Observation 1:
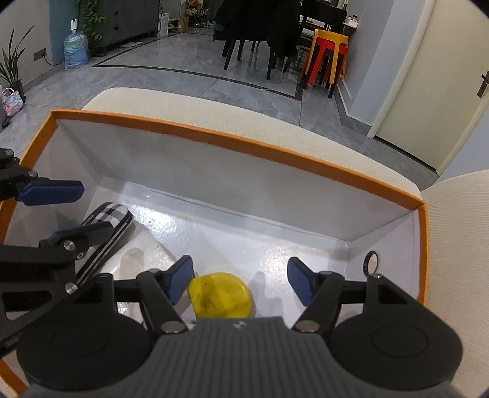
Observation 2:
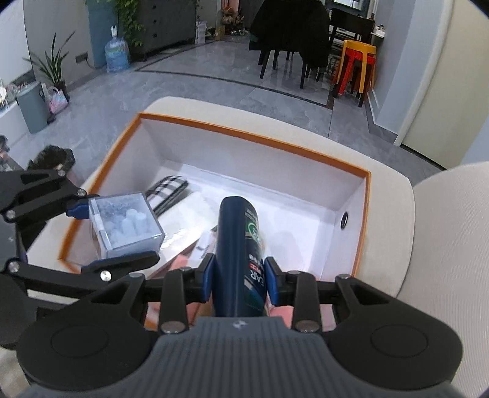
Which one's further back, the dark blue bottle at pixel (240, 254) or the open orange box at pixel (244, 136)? The open orange box
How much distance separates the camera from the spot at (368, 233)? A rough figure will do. 0.30 meters
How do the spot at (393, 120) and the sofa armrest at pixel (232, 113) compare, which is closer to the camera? The sofa armrest at pixel (232, 113)
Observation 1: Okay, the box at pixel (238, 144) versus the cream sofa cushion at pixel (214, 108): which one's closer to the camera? The box
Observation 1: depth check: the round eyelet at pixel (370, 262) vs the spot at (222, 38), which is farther The spot at (222, 38)
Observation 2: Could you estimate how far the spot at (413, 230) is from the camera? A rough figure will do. 0.30 meters
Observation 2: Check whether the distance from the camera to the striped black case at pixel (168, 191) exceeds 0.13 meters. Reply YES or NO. YES
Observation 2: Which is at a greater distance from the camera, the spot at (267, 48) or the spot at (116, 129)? The spot at (267, 48)
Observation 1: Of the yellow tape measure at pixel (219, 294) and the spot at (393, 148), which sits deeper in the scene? The spot at (393, 148)
